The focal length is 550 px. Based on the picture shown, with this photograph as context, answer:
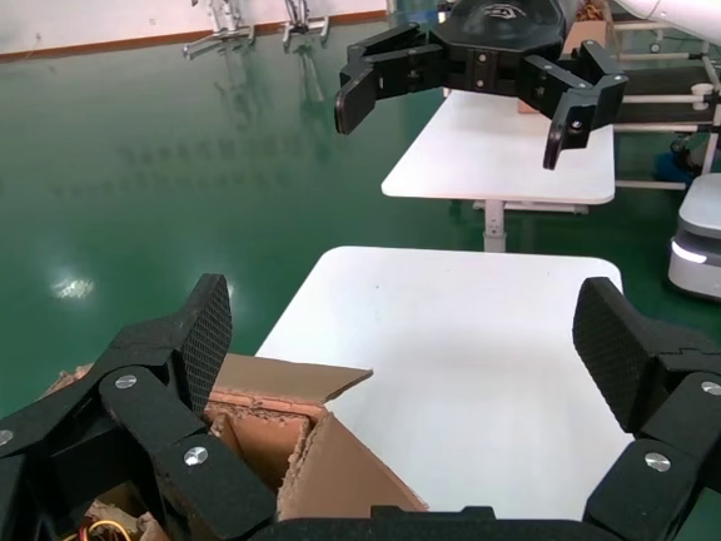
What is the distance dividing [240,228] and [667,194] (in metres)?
2.087

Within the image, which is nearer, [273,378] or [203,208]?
[273,378]

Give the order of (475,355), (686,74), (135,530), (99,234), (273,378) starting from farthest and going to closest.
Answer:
(99,234), (686,74), (475,355), (273,378), (135,530)

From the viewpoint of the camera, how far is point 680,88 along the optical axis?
2.124m

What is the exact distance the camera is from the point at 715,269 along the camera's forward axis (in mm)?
1705

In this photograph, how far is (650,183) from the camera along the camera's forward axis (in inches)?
89.77

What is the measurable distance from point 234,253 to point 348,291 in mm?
1747

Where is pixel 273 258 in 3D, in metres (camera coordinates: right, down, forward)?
(-0.409, -0.057, 2.584)

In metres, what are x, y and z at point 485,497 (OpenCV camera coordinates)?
(0.150, 0.274, 0.655)

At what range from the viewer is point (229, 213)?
10.062ft

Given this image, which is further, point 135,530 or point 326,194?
point 326,194

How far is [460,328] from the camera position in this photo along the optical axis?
0.915 m

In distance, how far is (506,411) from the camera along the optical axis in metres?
0.757

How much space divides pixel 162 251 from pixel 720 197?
243.6 centimetres

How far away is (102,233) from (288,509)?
3.041 m

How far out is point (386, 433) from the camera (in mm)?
758

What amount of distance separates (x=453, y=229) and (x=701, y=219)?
42.64 inches

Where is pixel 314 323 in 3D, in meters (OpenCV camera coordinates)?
(-0.081, 0.094, 0.973)

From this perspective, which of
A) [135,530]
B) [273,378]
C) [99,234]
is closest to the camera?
[135,530]

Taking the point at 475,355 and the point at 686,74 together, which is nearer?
the point at 475,355

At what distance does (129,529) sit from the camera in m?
0.390

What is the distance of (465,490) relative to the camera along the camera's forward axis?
26.30 inches

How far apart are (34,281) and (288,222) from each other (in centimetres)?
127.4
